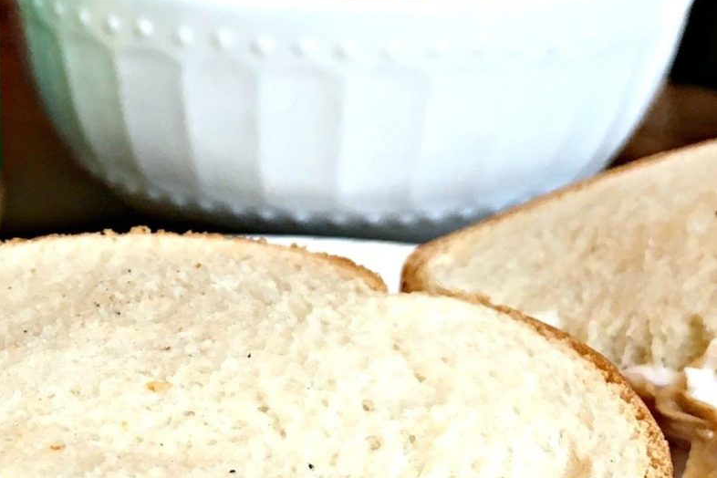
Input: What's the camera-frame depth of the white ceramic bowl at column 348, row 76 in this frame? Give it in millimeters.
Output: 379
